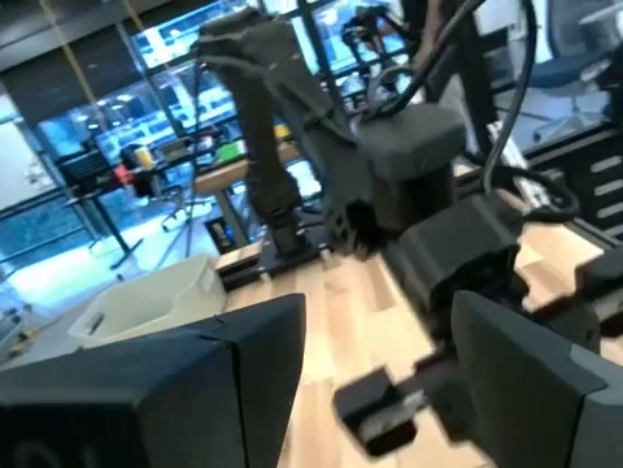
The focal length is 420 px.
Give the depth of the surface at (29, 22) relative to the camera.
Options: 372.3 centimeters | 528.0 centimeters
372.3 centimeters

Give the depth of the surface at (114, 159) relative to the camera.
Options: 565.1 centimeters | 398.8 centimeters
398.8 centimeters

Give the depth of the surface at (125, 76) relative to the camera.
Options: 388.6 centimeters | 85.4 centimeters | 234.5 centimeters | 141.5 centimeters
388.6 centimeters

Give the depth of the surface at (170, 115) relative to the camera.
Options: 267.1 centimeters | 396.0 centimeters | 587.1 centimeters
396.0 centimeters

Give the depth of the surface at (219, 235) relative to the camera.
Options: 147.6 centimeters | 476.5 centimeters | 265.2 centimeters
265.2 centimeters

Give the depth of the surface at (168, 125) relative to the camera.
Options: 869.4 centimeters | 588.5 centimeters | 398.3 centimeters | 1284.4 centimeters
398.3 centimeters

